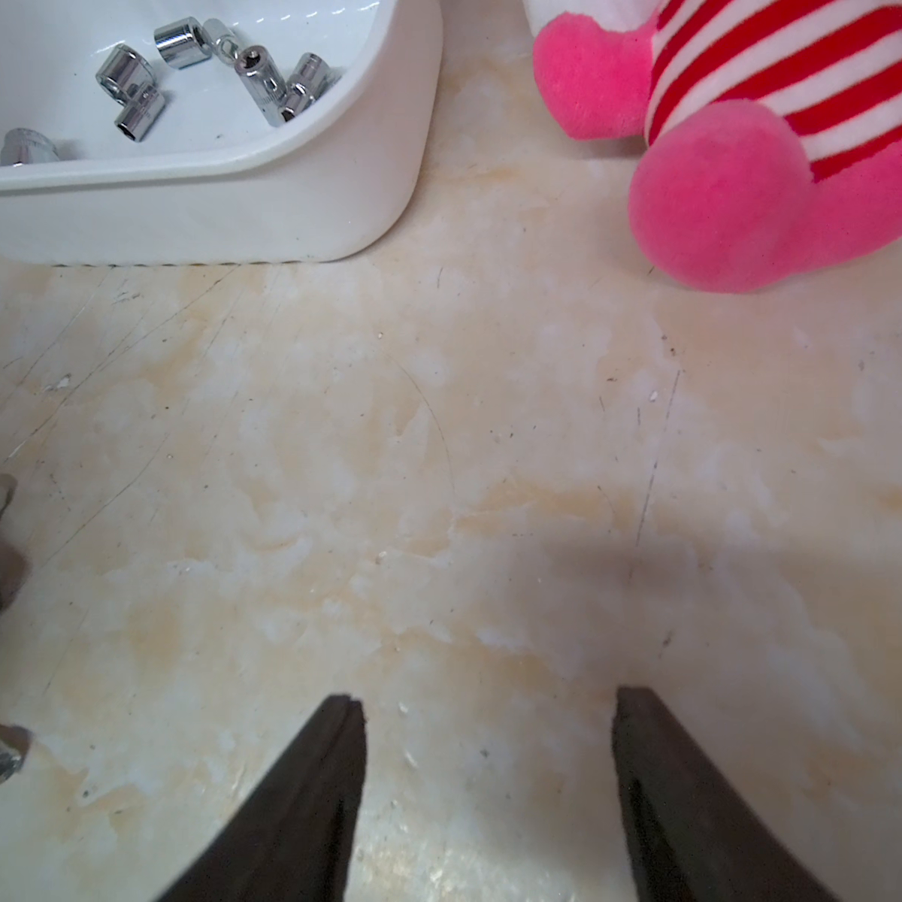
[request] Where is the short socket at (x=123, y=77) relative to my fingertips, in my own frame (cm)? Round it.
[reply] 19 cm left, 13 cm up and 25 cm forward
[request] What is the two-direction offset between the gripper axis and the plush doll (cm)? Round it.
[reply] 9 cm right and 10 cm up
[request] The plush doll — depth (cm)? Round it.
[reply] ~13 cm
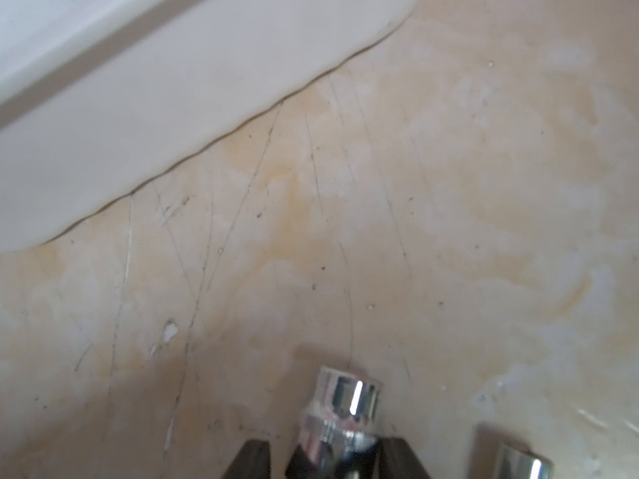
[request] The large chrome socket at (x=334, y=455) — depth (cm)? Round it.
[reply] ~9 cm
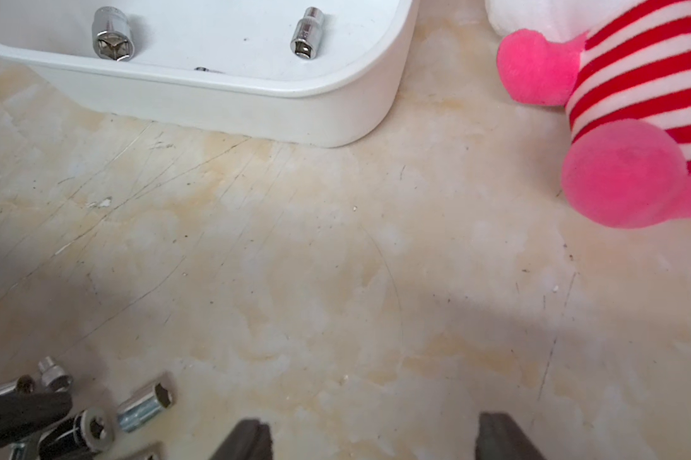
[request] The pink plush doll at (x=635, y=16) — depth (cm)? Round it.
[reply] ~17 cm
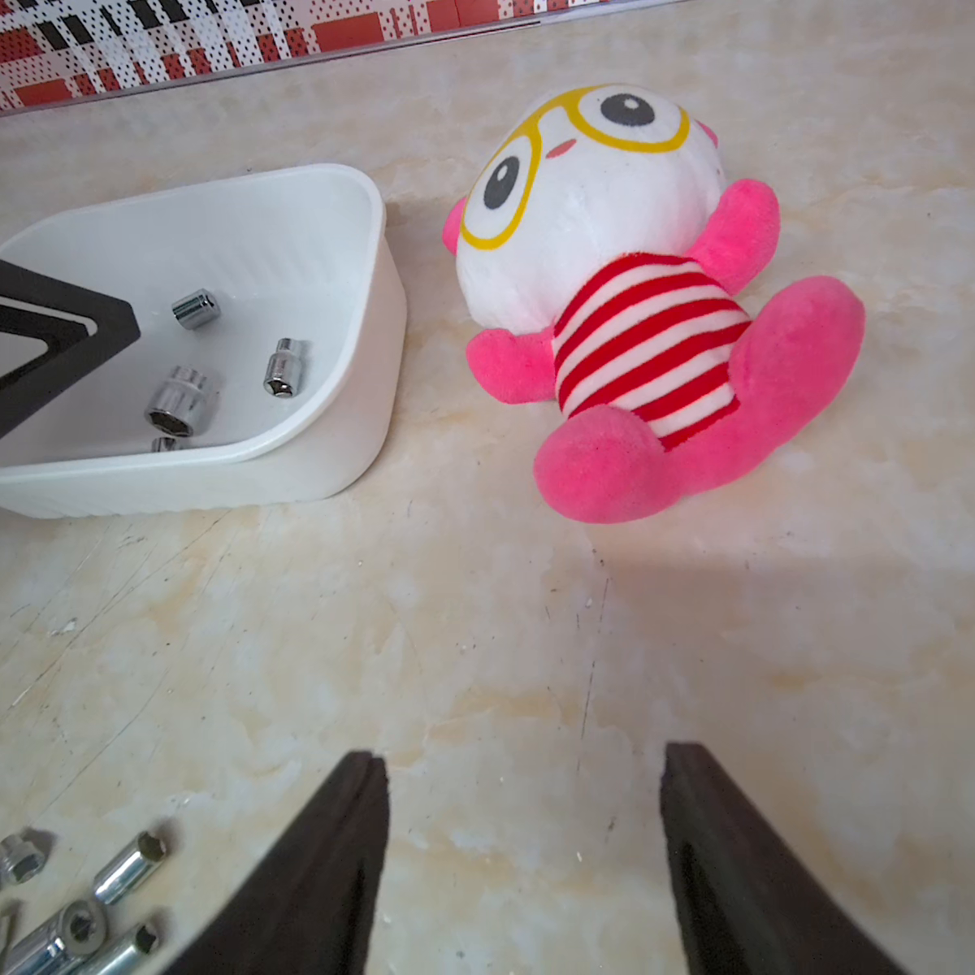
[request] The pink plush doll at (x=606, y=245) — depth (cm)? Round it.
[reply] ~20 cm
